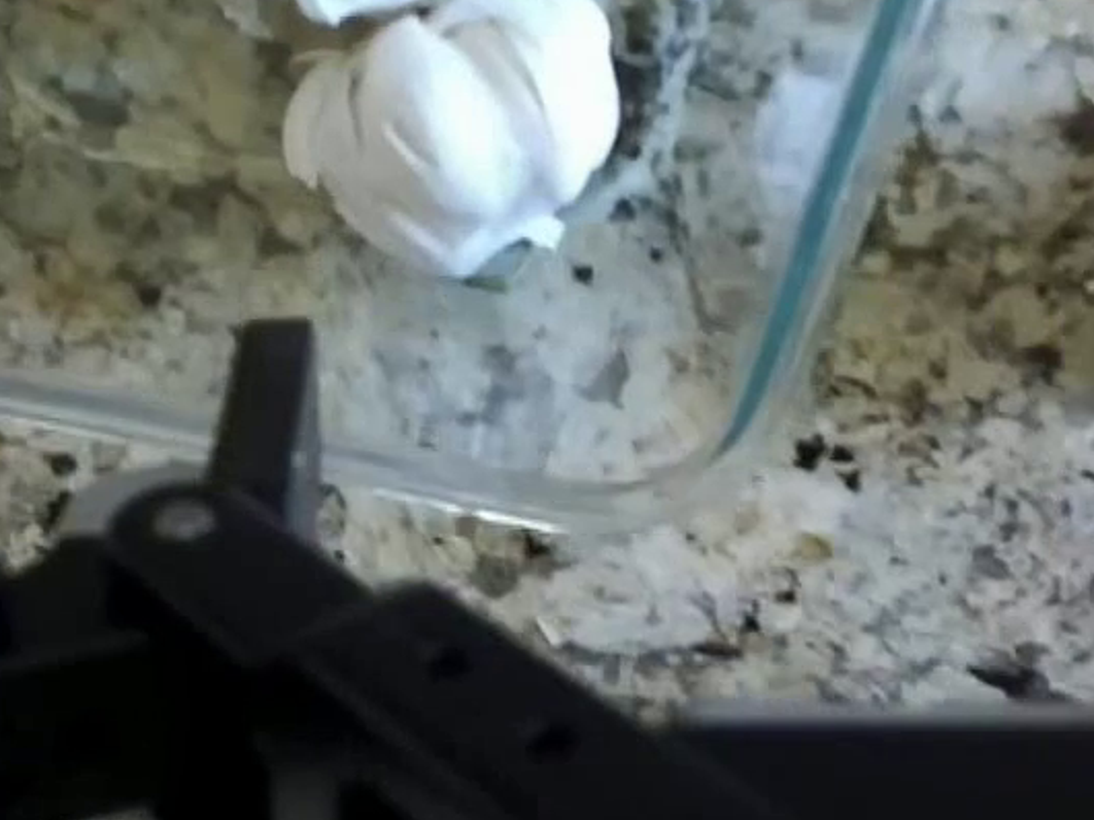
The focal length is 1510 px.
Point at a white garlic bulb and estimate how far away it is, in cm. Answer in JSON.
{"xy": [452, 126], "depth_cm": 22.1}
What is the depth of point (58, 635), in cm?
11.2
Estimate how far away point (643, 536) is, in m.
0.308
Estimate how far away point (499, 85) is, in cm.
22.1
